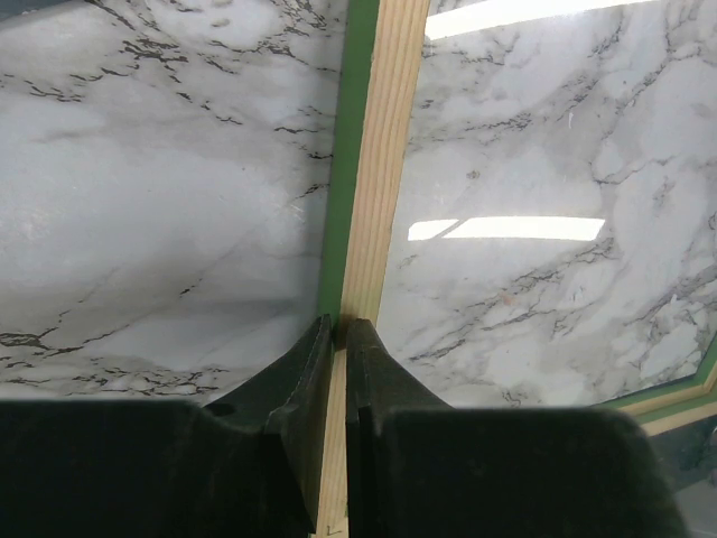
How far is the spot at (654, 233) from me, looking through this camera? No need to be exact.
240 mm
From where the camera is, is the spot at (270, 233) the more distant one compared to the spot at (94, 62)?
yes
Report the depth value at the spot at (170, 112). No need to be exact.
122 mm
Please determine how far apart the spot at (12, 211) and the spot at (654, 233) are. No need to be exact.
283 mm
Between the spot at (63, 327) and the spot at (573, 398), what's closest to the camera?
the spot at (63, 327)
What's the spatial distance between the spot at (94, 62) and the spot at (63, 327)? No need to be exact.
77 mm
